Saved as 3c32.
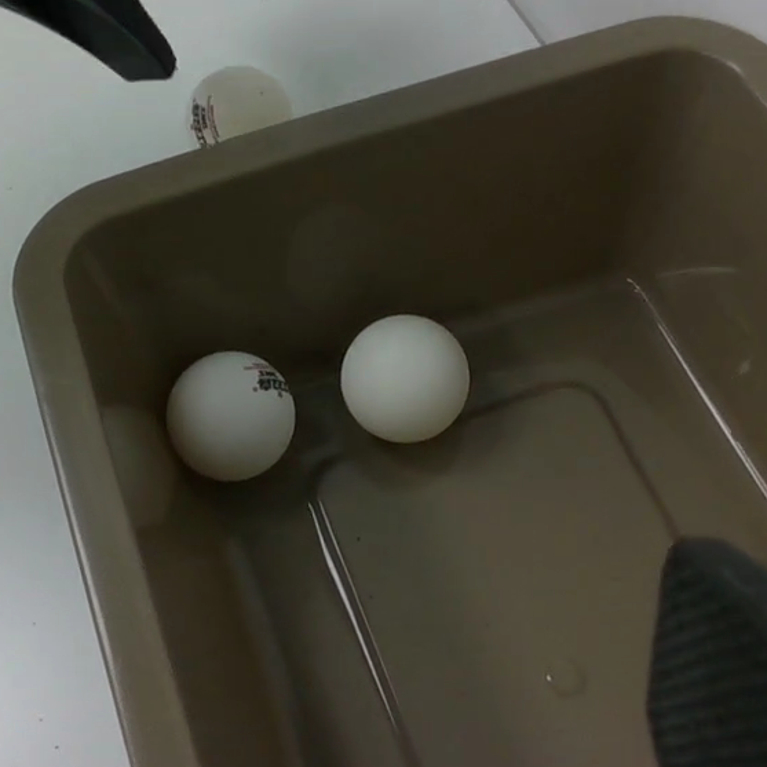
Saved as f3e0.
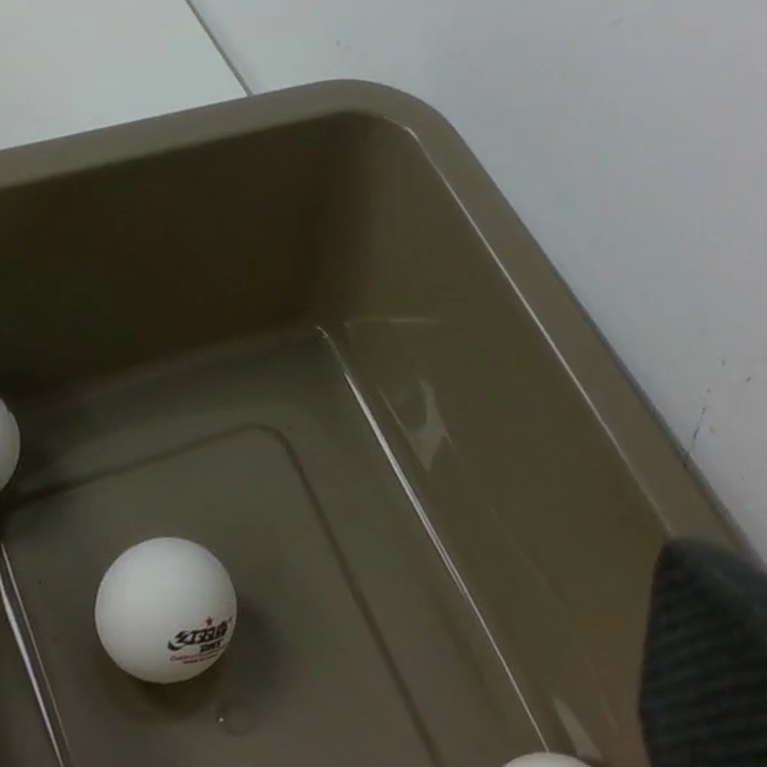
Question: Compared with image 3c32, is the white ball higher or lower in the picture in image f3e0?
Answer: Lower.

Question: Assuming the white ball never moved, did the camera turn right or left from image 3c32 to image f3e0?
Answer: Right.

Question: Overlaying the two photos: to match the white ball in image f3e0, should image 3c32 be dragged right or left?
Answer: Left.

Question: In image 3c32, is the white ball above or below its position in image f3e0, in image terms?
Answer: Above.

